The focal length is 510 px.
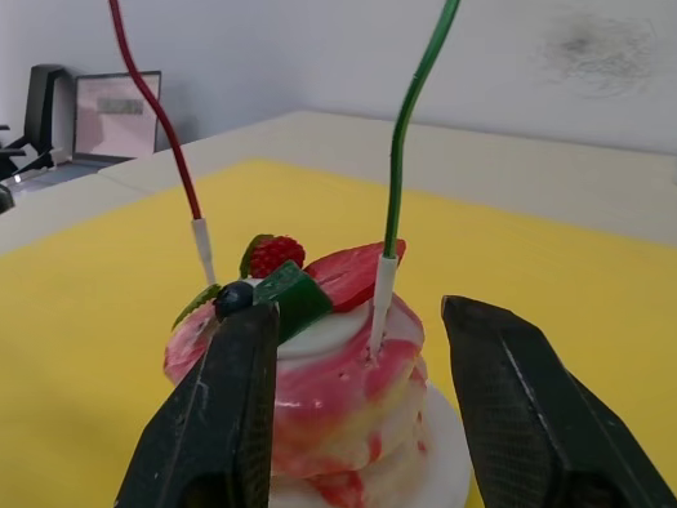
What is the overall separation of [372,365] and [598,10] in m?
0.579

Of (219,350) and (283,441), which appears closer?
(219,350)

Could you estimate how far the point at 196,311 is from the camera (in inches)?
6.37

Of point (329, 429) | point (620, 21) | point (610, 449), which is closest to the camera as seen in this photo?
point (610, 449)

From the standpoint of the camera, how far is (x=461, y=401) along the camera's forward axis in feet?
0.292

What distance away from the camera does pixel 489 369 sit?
0.248 ft

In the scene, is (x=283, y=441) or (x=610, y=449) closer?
(x=610, y=449)

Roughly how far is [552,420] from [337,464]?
0.302 feet

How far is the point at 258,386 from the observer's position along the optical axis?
7.1 cm

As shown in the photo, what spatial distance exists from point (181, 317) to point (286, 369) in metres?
0.048

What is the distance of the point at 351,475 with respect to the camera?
148mm

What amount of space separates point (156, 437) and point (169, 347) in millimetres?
101

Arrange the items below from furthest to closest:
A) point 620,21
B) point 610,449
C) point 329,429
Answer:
point 620,21
point 329,429
point 610,449

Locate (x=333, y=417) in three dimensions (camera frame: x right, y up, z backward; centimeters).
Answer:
(-0.1, -4.5, -13.7)

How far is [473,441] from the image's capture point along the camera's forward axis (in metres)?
0.083

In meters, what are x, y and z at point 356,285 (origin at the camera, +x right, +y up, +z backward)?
(0.006, -0.010, -0.157)

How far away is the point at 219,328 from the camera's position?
8.1 centimetres

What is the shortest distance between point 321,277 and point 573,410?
0.106 meters

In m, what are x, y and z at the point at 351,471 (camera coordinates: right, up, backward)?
(0.004, -0.063, -0.146)

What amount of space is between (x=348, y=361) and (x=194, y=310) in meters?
0.055

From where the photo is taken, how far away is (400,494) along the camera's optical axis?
15.8 cm

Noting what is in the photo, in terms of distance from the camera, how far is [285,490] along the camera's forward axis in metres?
0.148
